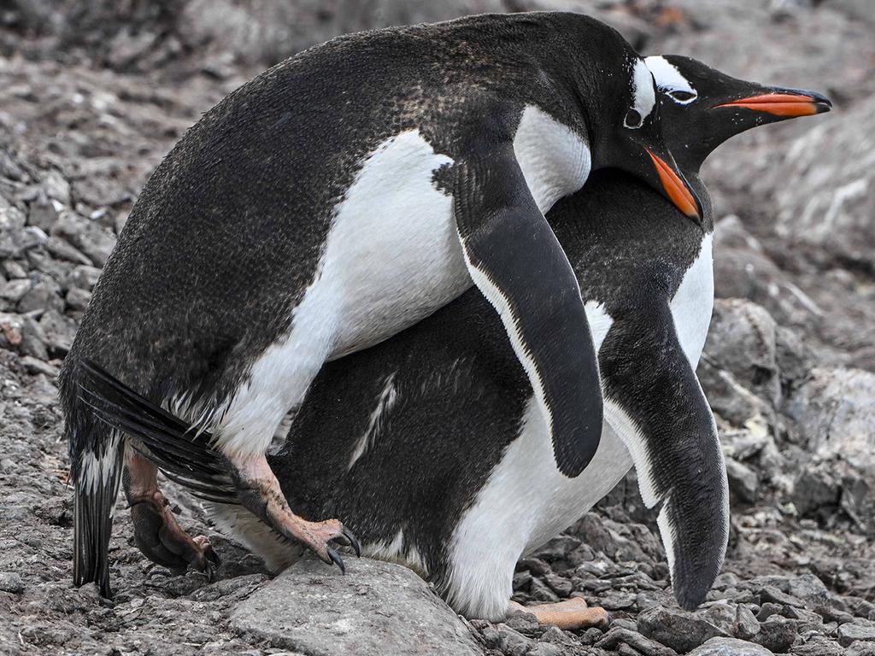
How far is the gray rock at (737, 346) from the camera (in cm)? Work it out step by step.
Opposite edges: (716, 298), (776, 407)
Physical span ≈ 41.7 cm
Span in pixels = sqrt((776 - 716)^2 + (407 - 298)^2) = 124 px
Focal length ≈ 2620 px
Distance = focal length * physical span / span in pixels = 2620 * 41.7 / 124 = 881.1 cm
